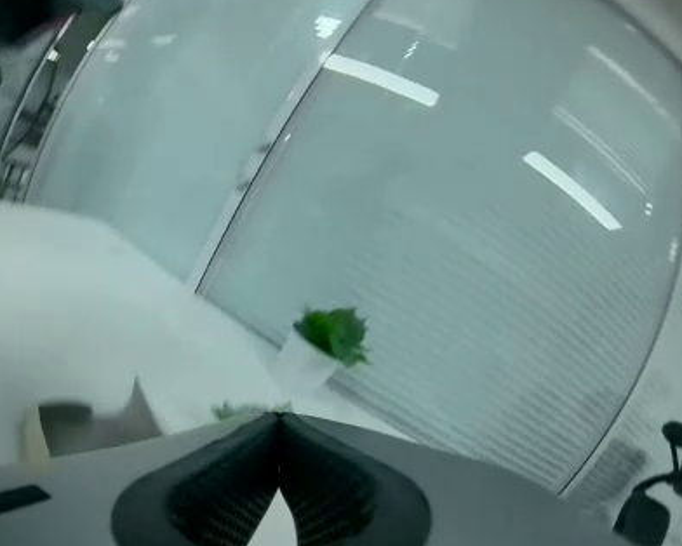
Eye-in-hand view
Query: between the spot at pixel (336, 322) and the spot at pixel (371, 63) which is further from camera
Result: The spot at pixel (371, 63)
Query: In the actual world, the spot at pixel (277, 134) is how far from the spot at pixel (479, 195)? Use cm.
Result: 44.5 cm
Query: Please determine how far apart the spot at pixel (475, 409) and the spot at pixel (296, 113) are. Use cm.
Result: 74.9 cm
Query: How far into the scene is the spot at pixel (277, 134), counting from the camera? Use cm.
Result: 53.9 cm
Query: Tell me the distance between the camera and the spot at pixel (479, 195). Use cm.
Result: 50.5 cm
Query: Work out how far the spot at pixel (296, 113) is from the camera's viewpoint. Use cm.
Result: 53.9 cm
Query: How far is the spot at pixel (220, 230) from me, looking through this camera? Use cm.
Result: 55.0 cm
